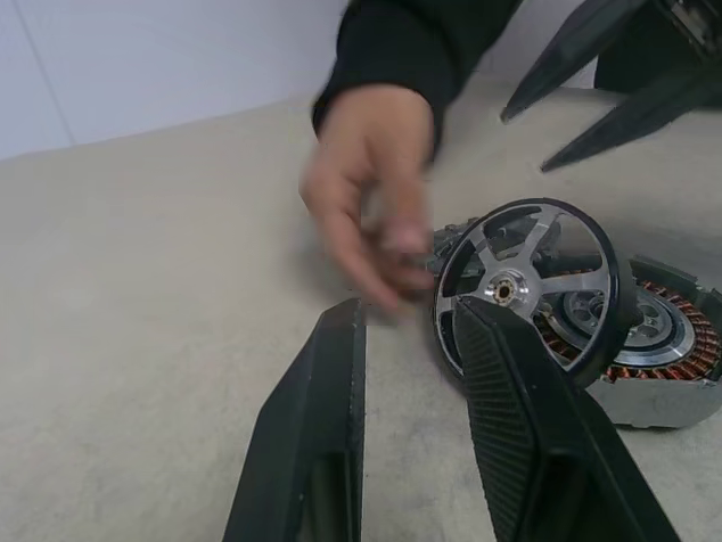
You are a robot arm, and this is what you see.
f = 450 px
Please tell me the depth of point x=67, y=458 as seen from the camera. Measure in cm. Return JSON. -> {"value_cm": 16.6}
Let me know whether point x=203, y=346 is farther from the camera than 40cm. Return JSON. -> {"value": false}
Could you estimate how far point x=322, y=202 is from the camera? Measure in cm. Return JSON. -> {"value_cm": 21.8}
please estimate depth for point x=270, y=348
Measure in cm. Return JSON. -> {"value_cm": 21.0}
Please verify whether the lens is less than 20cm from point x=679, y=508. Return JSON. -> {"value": true}
